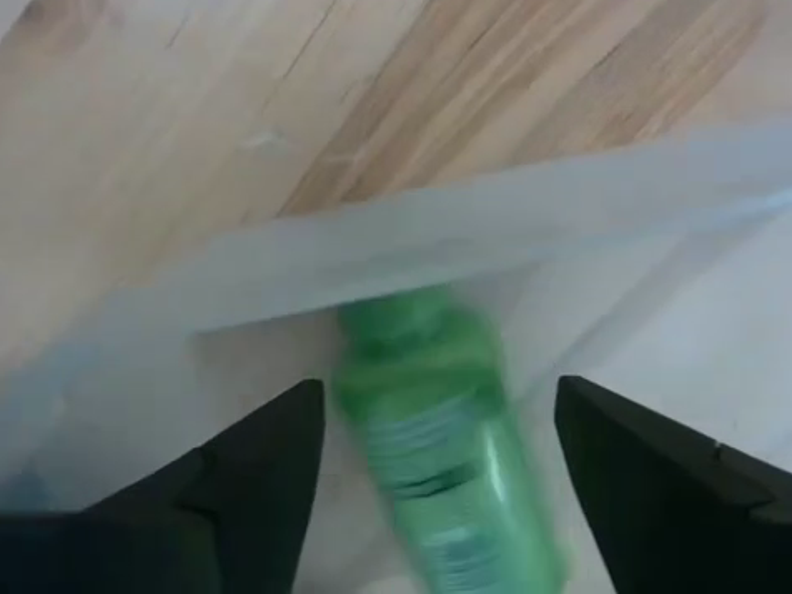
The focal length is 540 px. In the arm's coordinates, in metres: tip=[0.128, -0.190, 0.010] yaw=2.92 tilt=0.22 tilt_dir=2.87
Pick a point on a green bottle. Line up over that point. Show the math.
Green bottle: pixel (435, 431)
Going straight down, the gripper lands at: (446, 392)
Offset right in the picture: about -0.002 m
Offset up in the picture: about -0.008 m
Picture right, in the arm's axes = (cos(yaw), sin(yaw)) = (cos(2.92), sin(2.92)) = (-0.976, 0.220)
Picture up, in the arm's axes = (-sin(yaw), cos(yaw)) = (-0.220, -0.976)
Move = offset right * picture right + offset up * picture up = -0.002 * (-0.976, 0.220) + (-0.008) * (-0.220, -0.976) = (0.004, 0.007) m
Target = tip + move = (0.128, -0.190) + (0.004, 0.007) = (0.132, -0.183) m
Length of the move = sqrt(0.004^2 + 0.007^2) = 0.008 m
Lined up to begin with (within 0.02 m)? 0.008 < 0.02, so yes
